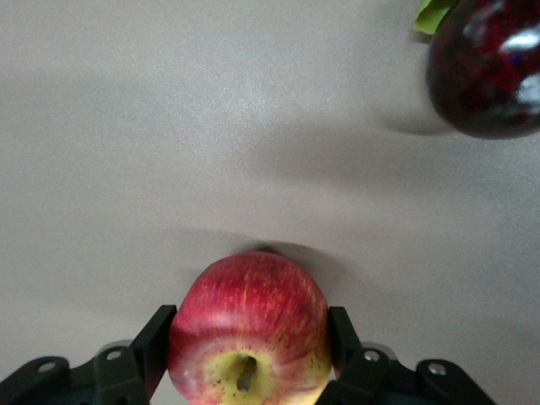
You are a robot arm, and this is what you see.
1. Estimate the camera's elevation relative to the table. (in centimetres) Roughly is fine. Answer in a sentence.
It's 17 cm up.
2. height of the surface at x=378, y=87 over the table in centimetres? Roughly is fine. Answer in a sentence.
It's 0 cm up.
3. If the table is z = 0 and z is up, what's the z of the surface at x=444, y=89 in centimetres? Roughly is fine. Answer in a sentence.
It's 4 cm up.
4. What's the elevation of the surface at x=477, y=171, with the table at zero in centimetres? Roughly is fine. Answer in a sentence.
It's 0 cm up.
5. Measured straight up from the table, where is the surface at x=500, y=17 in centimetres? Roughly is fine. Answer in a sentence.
Its height is 5 cm.
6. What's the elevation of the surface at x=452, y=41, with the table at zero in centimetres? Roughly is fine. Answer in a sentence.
Its height is 4 cm.
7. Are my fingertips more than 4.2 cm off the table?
no
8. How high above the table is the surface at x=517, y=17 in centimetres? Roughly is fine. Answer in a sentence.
It's 5 cm up.
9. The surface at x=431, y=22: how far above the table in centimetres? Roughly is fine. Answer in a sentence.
It's 2 cm up.
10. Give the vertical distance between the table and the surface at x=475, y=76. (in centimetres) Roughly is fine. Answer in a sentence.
Its height is 4 cm.
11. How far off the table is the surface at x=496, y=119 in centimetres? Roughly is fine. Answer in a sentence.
It's 4 cm up.
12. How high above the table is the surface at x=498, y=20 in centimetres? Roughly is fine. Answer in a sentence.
Its height is 5 cm.
